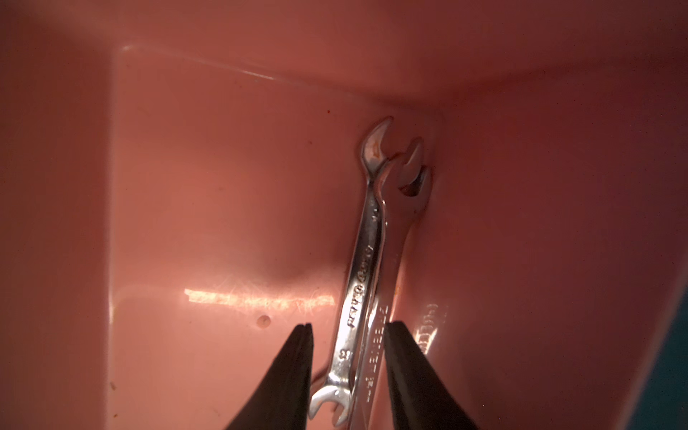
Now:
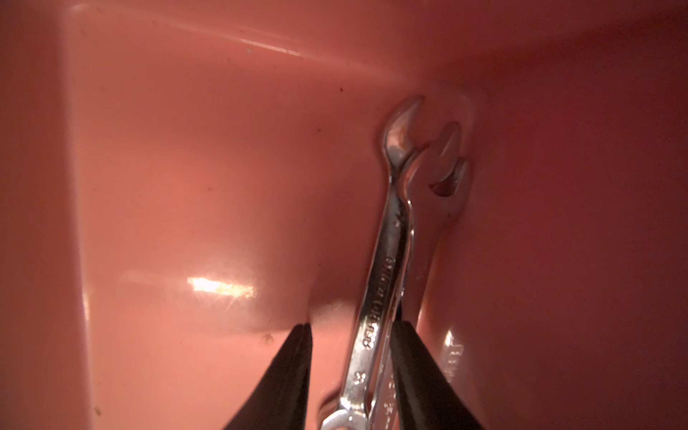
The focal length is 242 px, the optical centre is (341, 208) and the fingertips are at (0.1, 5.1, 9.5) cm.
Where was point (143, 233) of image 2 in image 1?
[164, 227]
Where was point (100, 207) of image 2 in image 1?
[130, 204]
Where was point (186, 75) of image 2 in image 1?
[205, 99]
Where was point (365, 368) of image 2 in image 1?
[349, 346]
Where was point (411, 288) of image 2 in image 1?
[386, 273]
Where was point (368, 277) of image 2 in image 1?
[351, 264]
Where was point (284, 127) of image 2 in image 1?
[282, 140]
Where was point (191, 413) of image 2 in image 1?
[196, 388]
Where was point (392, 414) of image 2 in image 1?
[373, 387]
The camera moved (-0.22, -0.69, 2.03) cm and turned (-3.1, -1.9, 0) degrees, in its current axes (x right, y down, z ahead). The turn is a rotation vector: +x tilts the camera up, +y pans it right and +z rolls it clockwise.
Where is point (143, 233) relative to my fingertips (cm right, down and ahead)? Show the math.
In image 1: (164, 227)
Lens distortion: small
With the camera's turn undone = (164, 227) rotated by (3.1, 1.9, 0) degrees = (176, 214)
Parallax in x = 176 - 143 = 33 px
Pixels from centre = 176 - 341 = -165 px
Depth = (focal length * move right - pixels from centre * move ahead) / parallax = (242 * (-0.22) - (-165) * 2.03) / 33 = (-53.24 - (-334.95)) / 33 = 281.71 / 33 = 8.5 cm
Right of the camera = (x - centre x) * depth / focal length = (143 - 341) * 8.5 / 242 = -7.0 cm
Down from the camera = (y - centre y) * depth / focal length = (233 - 208) * 8.5 / 242 = 0.9 cm
Offset = (right, down, depth) - fingertips = (-7.0, 0.9, 8.5) - (0.1, 5.1, 9.5) = (-7.1, -4.2, -1.0) cm
Between the fingers? no
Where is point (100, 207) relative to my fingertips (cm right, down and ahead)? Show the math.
In image 1: (130, 204)
Lens distortion: small
With the camera's turn undone = (130, 204) rotated by (3.1, 1.9, 0) degrees = (143, 191)
Parallax in x = 143 - 100 = 43 px
Pixels from centre = 143 - 341 = -198 px
Depth = (focal length * move right - pixels from centre * move ahead) / parallax = (242 * (-0.22) - (-198) * 2.03) / 43 = (-53.24 - (-401.94)) / 43 = 348.7 / 43 = 8.1 cm
Right of the camera = (x - centre x) * depth / focal length = (100 - 341) * 8.1 / 242 = -8.1 cm
Down from the camera = (y - centre y) * depth / focal length = (207 - 208) * 8.1 / 242 = 0.0 cm
Offset = (right, down, depth) - fingertips = (-8.1, 0.0, 8.1) - (0.1, 5.1, 9.5) = (-8.2, -5.1, -1.4) cm
Between the fingers? no
